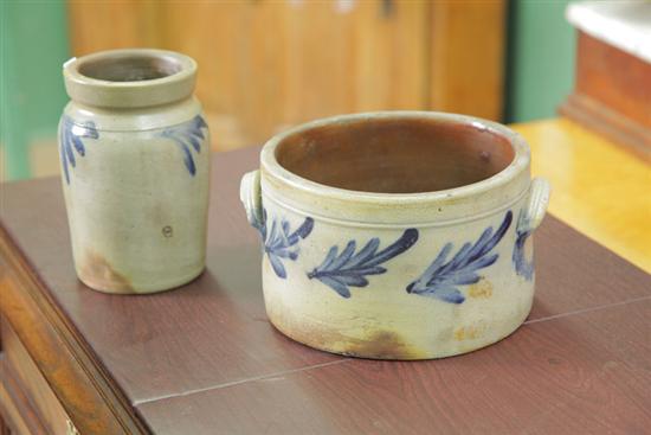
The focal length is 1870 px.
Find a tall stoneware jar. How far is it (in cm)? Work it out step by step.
Pixel: (135, 170)
Opposite edges: (128, 51), (142, 290)
Span in pixels = sqrt((142 - 128)^2 + (290 - 51)^2) = 239 px
Physical span: about 23.9 cm
Distance from the camera = focal length * physical span / span in pixels = 1870 * 23.9 / 239 = 187.0 cm
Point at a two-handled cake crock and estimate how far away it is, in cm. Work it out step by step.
Pixel: (397, 232)
Opposite edges: (250, 221), (529, 237)
Span in pixels = sqrt((529 - 250)^2 + (237 - 221)^2) = 279 px
Physical span: about 26.1 cm
Distance from the camera = focal length * physical span / span in pixels = 1870 * 26.1 / 279 = 174.9 cm
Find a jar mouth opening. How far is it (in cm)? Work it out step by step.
Pixel: (129, 78)
Opposite edges: (64, 80), (195, 76)
Span in pixels = sqrt((195 - 64)^2 + (80 - 76)^2) = 131 px
Physical span: about 13.1 cm
Distance from the camera = focal length * physical span / span in pixels = 1870 * 13.1 / 131 = 187.0 cm
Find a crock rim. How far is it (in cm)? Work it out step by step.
Pixel: (400, 198)
Opposite edges: (260, 162), (528, 158)
Span in pixels = sqrt((528 - 260)^2 + (162 - 158)^2) = 268 px
Physical span: about 24.7 cm
Distance from the camera = focal length * physical span / span in pixels = 1870 * 24.7 / 268 = 172.3 cm
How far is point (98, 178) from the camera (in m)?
1.850
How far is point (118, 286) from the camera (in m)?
1.898
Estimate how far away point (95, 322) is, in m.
1.844
